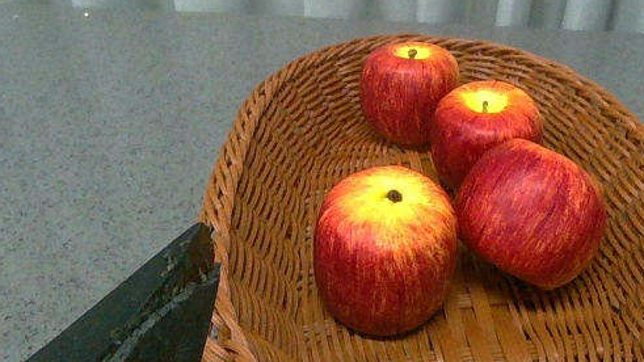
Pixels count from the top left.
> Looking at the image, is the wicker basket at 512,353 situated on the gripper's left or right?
right
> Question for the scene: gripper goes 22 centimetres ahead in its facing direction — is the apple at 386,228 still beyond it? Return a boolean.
false
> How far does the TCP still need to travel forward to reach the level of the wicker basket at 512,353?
7.2 centimetres
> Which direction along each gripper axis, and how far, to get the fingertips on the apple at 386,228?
0.6 centimetres to the left / 8.4 centimetres down / 8.9 centimetres forward
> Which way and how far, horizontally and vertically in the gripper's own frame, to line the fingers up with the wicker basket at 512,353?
5.1 centimetres to the right / 14.3 centimetres down
